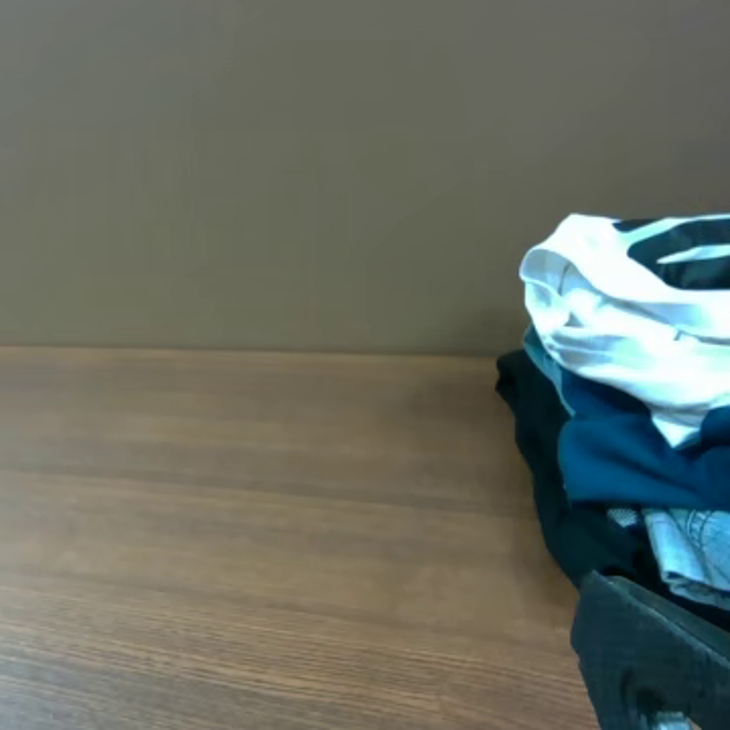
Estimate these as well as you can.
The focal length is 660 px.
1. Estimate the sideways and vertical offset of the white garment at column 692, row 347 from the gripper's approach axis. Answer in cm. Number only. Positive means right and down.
(21.1, 5.9)
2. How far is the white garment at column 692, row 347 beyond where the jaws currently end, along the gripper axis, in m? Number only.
0.234
